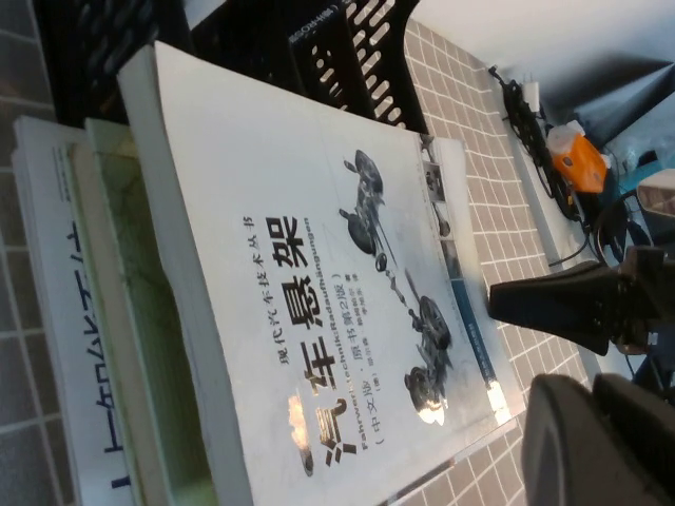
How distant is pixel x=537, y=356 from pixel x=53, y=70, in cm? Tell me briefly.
I get 61.8 cm.

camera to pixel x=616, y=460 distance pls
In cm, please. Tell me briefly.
Approximately 8.2 cm.

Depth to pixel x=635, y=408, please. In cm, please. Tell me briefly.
The depth is 9.6 cm.

